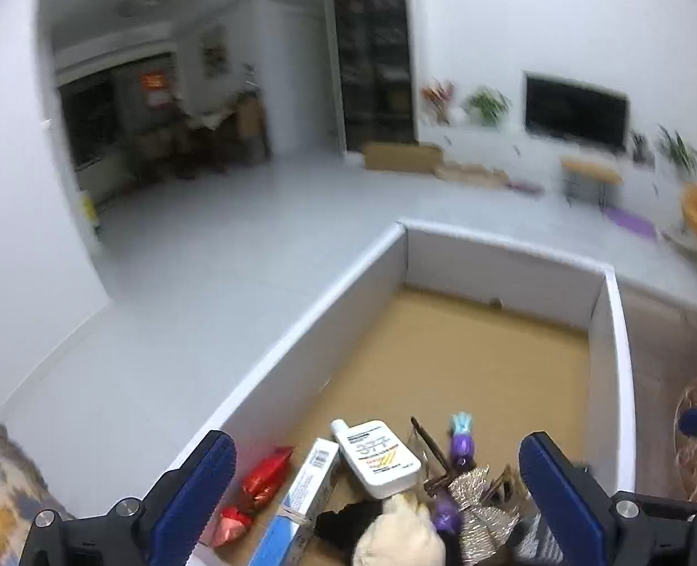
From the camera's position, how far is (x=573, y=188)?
2.226m

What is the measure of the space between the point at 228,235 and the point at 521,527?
2.251 metres

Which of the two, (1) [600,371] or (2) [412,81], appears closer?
(1) [600,371]

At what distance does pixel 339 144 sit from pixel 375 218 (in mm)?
1766

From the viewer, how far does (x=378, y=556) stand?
151 mm

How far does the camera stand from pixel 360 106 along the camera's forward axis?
10.116 feet

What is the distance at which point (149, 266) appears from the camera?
199.5cm

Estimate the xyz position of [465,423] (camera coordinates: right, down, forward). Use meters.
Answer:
(0.100, 0.118, 0.264)

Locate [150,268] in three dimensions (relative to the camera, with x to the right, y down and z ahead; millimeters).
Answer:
(-1268, -136, 1962)

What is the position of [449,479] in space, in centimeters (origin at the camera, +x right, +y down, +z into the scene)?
(7.5, 14.6, 22.0)

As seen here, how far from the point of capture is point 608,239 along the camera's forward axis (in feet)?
5.467

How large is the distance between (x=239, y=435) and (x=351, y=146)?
11.358 ft

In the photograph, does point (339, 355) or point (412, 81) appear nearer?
point (339, 355)

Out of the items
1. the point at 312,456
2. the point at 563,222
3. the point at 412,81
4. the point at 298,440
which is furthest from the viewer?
the point at 412,81

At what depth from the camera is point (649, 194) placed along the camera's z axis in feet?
5.985

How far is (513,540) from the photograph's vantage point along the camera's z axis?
157 millimetres

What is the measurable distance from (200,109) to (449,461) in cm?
508.4

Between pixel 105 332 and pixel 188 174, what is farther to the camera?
pixel 188 174

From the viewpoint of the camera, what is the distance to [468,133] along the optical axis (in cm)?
259.2

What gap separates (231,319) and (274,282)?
0.292 metres

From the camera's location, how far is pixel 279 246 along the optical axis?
191.5cm

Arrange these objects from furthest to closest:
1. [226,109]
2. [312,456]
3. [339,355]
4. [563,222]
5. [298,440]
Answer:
1. [226,109]
2. [563,222]
3. [339,355]
4. [298,440]
5. [312,456]

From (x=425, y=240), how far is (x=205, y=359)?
1.055 metres
